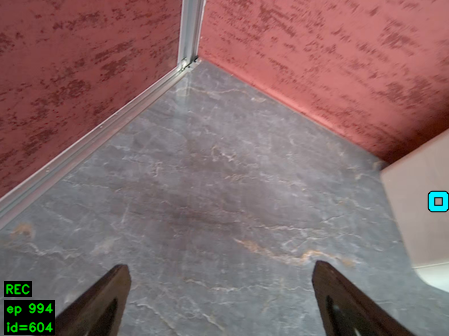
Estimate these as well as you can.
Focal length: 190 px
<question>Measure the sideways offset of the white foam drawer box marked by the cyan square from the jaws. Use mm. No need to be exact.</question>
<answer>314 mm to the right, more or less.</answer>
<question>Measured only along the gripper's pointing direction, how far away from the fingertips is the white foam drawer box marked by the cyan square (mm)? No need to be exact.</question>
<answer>162 mm more.</answer>
